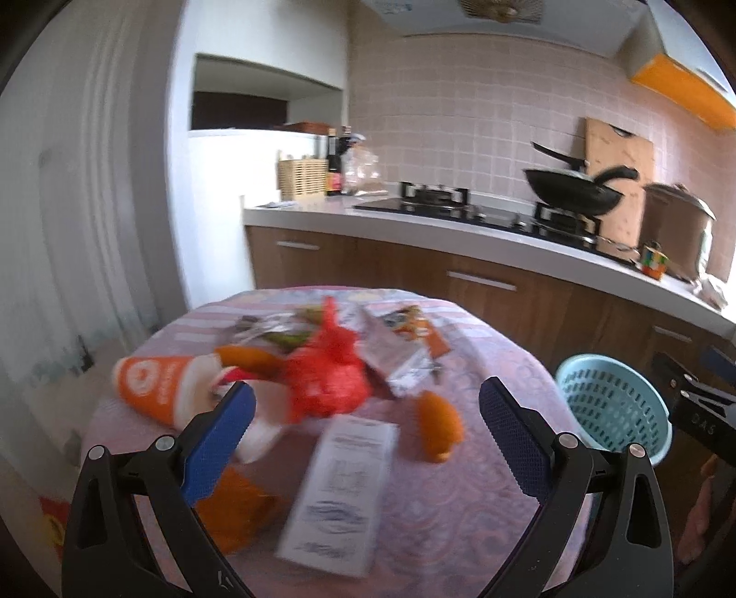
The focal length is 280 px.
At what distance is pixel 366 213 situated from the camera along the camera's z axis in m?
0.65

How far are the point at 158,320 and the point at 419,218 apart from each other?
99.9 cm

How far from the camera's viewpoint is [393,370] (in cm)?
27.5

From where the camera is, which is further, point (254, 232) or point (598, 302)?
point (254, 232)

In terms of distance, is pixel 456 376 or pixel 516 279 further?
pixel 516 279

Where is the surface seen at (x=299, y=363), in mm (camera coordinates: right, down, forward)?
(-58, 48, 226)

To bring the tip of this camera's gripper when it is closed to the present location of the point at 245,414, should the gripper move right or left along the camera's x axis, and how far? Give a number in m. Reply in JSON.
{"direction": "left", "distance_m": 0.049}

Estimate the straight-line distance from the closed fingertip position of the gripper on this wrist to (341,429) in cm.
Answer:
10.4

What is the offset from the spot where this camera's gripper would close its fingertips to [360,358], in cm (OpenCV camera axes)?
(-0.9, 2.5, 18.4)

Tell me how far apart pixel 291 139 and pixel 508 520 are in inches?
43.41

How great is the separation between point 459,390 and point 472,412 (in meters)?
0.03

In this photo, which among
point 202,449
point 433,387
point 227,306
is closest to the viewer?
point 202,449

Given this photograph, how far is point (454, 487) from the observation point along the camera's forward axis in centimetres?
19.8

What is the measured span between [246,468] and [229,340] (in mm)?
198

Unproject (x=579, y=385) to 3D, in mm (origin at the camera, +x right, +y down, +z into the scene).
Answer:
(420, 162, 438)

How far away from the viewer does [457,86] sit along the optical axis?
2.698 feet

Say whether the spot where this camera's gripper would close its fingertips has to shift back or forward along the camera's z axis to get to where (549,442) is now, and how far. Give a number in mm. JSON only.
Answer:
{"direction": "back", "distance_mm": 66}

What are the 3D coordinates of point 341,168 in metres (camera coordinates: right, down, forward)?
(-0.109, -0.523, 1.000)

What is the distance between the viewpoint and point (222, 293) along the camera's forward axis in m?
0.79

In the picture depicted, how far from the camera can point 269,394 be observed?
241 millimetres

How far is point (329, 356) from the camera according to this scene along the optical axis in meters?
0.24

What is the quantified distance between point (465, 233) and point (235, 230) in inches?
25.60

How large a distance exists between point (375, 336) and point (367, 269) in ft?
1.17

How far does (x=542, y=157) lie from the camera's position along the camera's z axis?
80.0 cm

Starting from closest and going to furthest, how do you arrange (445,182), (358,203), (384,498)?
(384,498), (358,203), (445,182)

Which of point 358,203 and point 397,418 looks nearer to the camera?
point 397,418

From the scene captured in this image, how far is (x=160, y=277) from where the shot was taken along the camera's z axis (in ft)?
2.41
